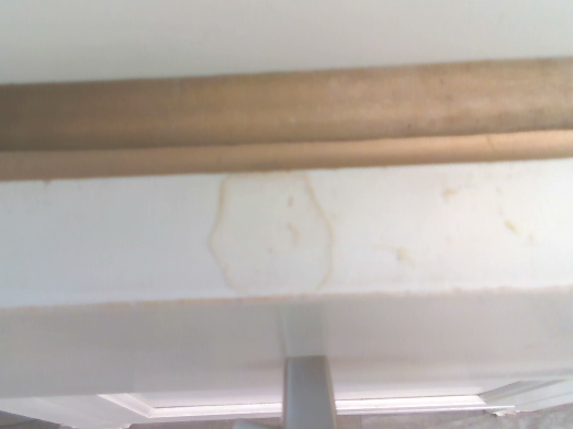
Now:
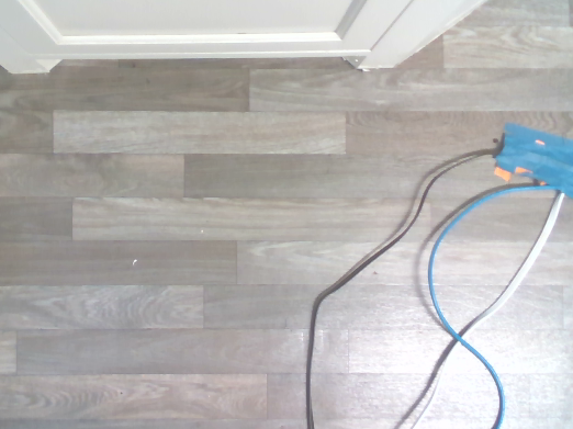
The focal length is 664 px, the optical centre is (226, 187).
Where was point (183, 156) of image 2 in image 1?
out of view
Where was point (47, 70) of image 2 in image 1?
[126, 427]
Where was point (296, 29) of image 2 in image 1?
[429, 390]
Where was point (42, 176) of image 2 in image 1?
out of view
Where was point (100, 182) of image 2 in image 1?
out of view
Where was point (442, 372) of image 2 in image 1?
out of view
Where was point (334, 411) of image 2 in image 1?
out of view
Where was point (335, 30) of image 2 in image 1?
[477, 394]
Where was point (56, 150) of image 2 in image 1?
out of view
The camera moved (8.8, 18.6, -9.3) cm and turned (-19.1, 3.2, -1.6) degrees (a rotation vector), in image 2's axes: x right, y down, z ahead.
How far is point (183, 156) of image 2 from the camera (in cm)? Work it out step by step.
In image 1: out of view, so can't triangulate
Depth by eye: about 103.6 cm
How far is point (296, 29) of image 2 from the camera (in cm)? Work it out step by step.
In image 1: (429, 390)
Lens distortion: small
Without the rotation = (429, 390) rotated by (19.1, -3.2, 1.6) degrees = (379, 166)
Disparity in y = 166 - 29 = 137 px
Pixels from centre = 166 - 187 = -21 px
Depth = (focal length * move down - pixels from centre * move ahead) / disparity = (664 * 18.6 - (-21) * (-9.3)) / 137 = (12350.4 - 195.3) / 137 = 12155.1 / 137 = 88.7 cm
